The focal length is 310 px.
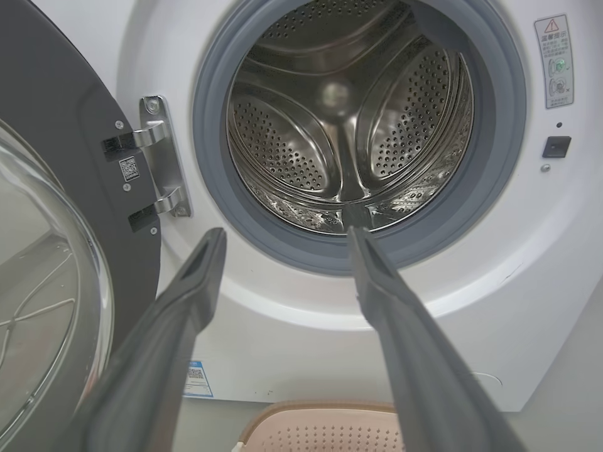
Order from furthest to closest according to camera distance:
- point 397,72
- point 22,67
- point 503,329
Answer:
point 397,72 > point 503,329 > point 22,67

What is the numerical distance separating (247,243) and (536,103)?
343 mm

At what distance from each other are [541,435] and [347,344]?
15.09 inches

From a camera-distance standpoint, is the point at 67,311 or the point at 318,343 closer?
the point at 67,311

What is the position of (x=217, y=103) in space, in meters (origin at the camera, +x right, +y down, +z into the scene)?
(-0.086, -0.125, 0.309)

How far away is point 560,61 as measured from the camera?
268 mm

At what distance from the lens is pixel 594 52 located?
0.846 ft

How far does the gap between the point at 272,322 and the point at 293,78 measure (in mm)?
483

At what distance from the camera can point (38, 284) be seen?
9.53 inches

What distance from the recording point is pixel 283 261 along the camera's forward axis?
1.335 feet

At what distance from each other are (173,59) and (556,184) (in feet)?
1.364

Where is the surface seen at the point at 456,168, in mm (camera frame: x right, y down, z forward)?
(192, -71, 384)

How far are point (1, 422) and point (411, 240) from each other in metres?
0.433

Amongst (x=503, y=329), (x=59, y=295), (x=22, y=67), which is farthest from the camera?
(x=503, y=329)

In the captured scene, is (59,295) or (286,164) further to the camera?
(286,164)

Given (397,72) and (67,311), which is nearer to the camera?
(67,311)

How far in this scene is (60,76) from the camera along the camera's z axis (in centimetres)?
21.6

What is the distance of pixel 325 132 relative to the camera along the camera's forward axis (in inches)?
27.31

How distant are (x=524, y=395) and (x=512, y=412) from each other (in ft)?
0.150

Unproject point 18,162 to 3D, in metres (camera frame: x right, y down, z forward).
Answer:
(-0.193, -0.043, 0.198)

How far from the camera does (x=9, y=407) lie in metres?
0.238

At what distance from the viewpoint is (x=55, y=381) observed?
248 mm

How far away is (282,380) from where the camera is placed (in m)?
0.521
